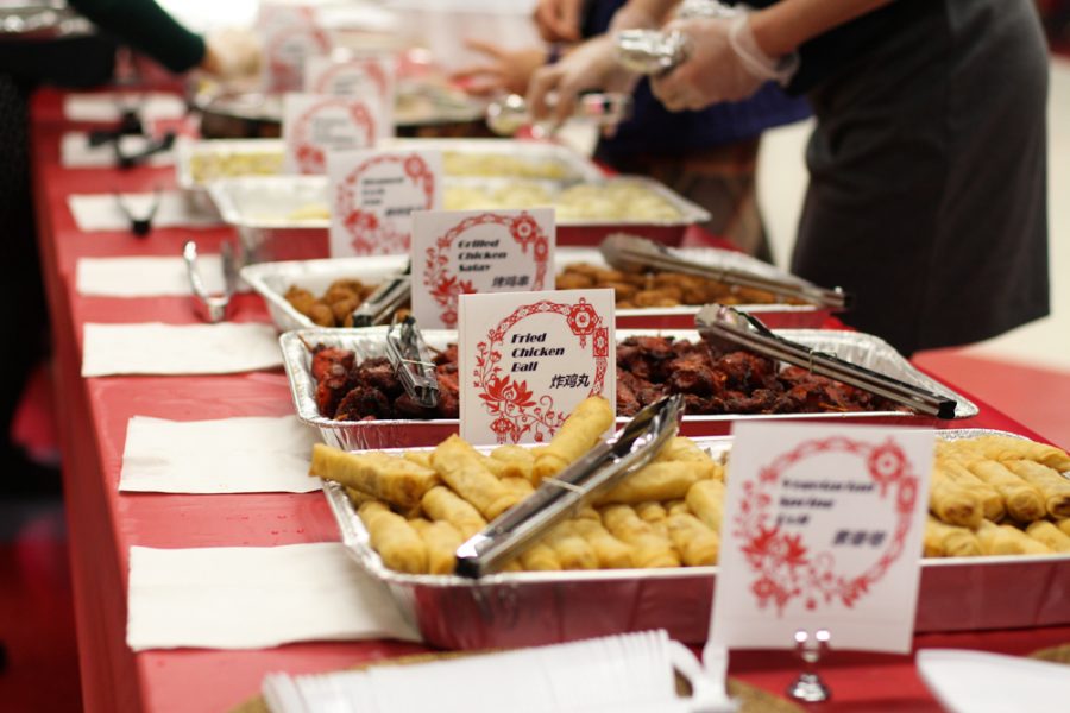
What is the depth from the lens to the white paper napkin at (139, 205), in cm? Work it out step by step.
Edge pixels: (74, 221), (215, 216)
Physical span parallel to the image plane ~ 13.8 cm
Span in the image = sqrt((215 - 74)**2 + (221 - 216)**2) = 141 px
Focal length ~ 2490 px
Depth = focal length * physical span / span in the image = 2490 * 13.8 / 141 = 243.7 cm
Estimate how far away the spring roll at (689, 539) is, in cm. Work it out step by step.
Edge pixels: (669, 537), (719, 537)
Physical span parallel to the image plane ~ 3.0 cm
Span in the image = 719 - 669 = 50 px
Depth = focal length * physical span / span in the image = 2490 * 3.0 / 50 = 149.4 cm
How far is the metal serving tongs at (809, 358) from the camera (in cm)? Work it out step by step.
Edge pixels: (696, 314), (956, 408)
Physical span parallel to the image plane ~ 19.8 cm
Span in the image = sqrt((956 - 696)**2 + (408 - 314)**2) = 276 px
Depth = focal length * physical span / span in the image = 2490 * 19.8 / 276 = 178.6 cm
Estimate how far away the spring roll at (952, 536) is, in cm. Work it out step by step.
Edge pixels: (924, 542), (980, 543)
Physical span parallel to the image plane ~ 3.4 cm
Span in the image = sqrt((980 - 924)**2 + (543 - 542)**2) = 56 px
Depth = focal length * physical span / span in the image = 2490 * 3.4 / 56 = 151.2 cm
